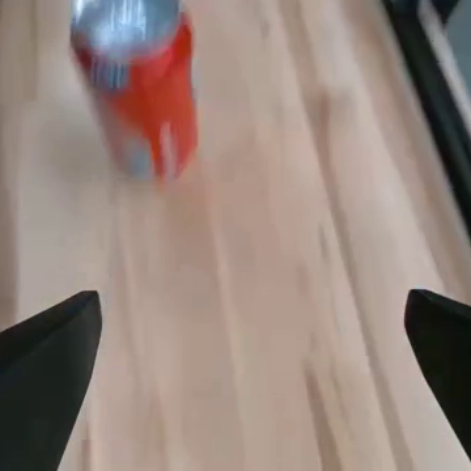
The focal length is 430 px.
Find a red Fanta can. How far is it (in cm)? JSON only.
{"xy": [128, 33], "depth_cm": 20.3}
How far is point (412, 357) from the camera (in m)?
0.28
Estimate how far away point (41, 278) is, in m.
0.28
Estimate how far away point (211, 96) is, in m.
0.34
